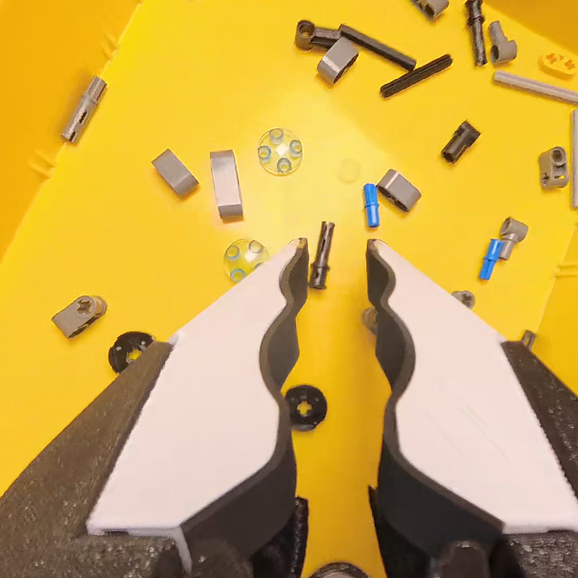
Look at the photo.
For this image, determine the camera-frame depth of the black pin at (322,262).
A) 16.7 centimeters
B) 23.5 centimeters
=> A
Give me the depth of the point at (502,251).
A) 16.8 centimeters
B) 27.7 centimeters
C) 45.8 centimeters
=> A
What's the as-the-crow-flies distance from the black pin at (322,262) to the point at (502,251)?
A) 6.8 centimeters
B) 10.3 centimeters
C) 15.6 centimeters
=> A
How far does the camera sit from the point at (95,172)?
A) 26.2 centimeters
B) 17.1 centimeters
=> B
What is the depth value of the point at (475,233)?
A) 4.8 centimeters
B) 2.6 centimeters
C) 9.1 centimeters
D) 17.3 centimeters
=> D
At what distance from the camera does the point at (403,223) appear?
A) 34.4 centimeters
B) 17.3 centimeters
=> B
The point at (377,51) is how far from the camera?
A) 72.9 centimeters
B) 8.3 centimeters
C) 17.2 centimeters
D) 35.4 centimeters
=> C
